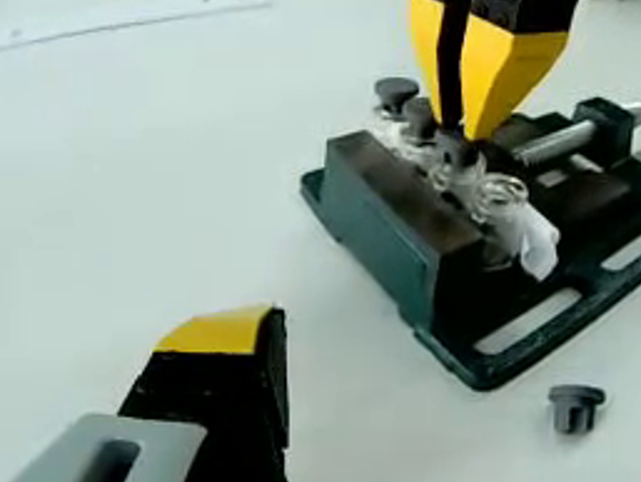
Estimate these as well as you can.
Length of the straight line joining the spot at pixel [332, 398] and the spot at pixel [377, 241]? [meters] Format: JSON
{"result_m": 0.061}
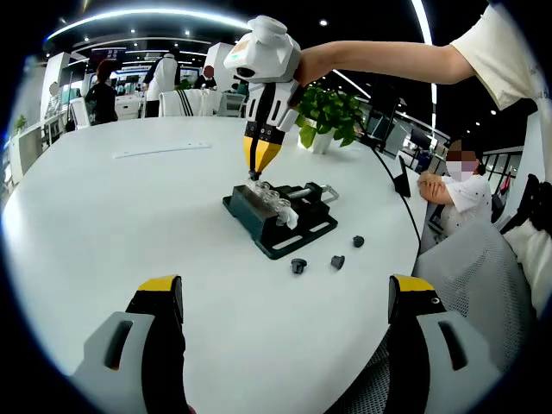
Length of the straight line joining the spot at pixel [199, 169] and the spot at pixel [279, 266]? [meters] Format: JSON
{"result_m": 0.280}
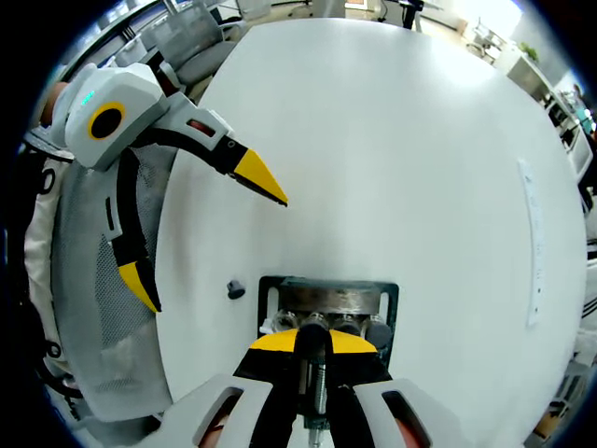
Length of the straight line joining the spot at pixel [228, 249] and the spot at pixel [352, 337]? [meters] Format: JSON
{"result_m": 0.159}
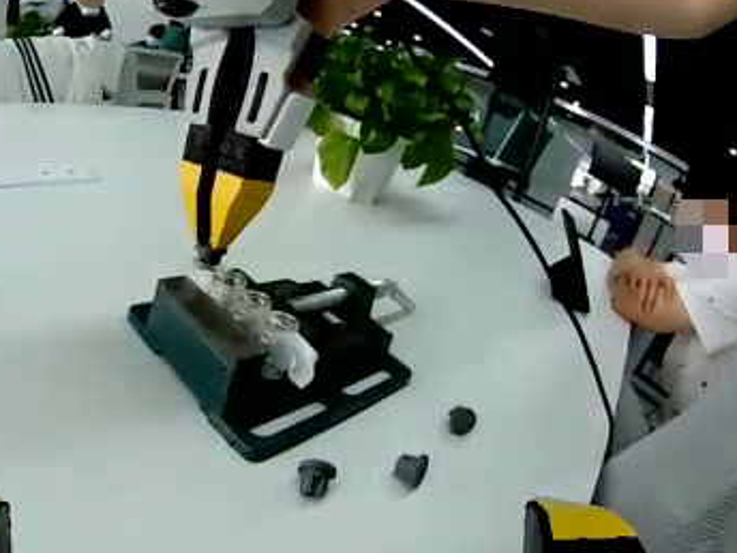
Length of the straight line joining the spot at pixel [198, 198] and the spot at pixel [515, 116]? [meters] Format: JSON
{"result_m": 1.925}
